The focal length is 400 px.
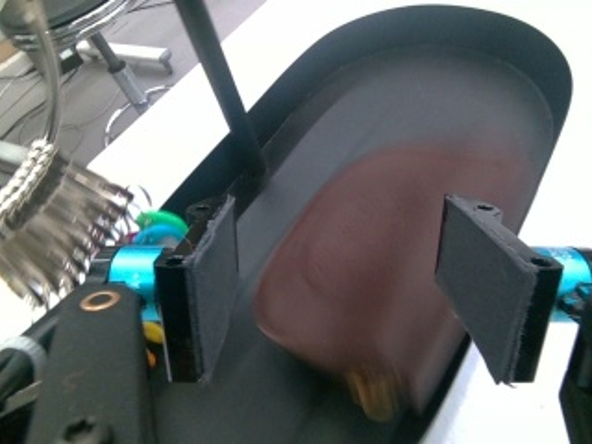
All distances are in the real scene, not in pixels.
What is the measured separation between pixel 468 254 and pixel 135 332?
0.242 ft

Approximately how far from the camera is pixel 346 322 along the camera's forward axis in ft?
0.561

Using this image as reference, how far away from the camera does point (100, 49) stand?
96.7cm

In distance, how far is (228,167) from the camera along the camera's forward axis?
23.0cm

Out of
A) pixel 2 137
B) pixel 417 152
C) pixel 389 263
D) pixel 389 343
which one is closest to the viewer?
pixel 389 343

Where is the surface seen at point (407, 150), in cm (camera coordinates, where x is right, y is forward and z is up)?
(6.3, 22.5, 4.0)

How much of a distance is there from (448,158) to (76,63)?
1942 mm

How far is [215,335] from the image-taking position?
0.290 ft

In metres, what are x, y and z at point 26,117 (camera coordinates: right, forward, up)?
(-1.066, 1.600, 0.414)

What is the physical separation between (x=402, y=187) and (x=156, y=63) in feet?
5.110

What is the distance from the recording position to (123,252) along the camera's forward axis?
3.36 inches

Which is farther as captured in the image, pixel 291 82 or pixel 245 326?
pixel 291 82

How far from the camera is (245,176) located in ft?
0.787

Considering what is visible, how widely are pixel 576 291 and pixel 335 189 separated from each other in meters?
0.149

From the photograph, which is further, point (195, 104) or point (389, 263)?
point (195, 104)

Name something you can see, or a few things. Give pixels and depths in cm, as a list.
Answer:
- brown pouch [374,278]: 18.0 cm
- black tray [505,84]: 23.8 cm

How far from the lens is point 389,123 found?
0.805 feet

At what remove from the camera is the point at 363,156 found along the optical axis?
23.4 centimetres
